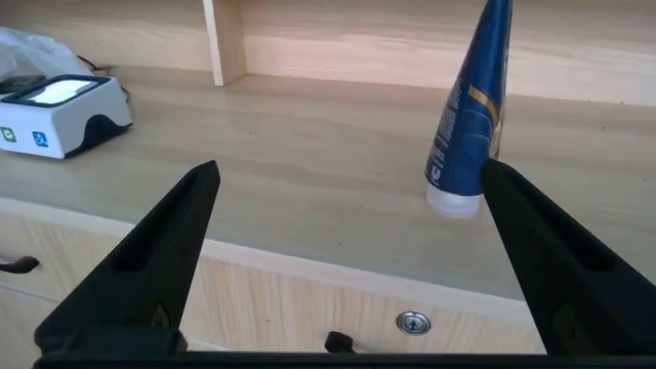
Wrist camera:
What is the Euclidean distance between the spot at pixel (2,201) and the tube at (472,113) in inches? Return JSON.
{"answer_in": 16.3}
Report the depth value at the tube at (472,113). Report lengths in inches. Return JSON.
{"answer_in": 8.9}
What is the depth value of the spot at pixel (575,242) in inches? Return JSON.
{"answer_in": 3.3}
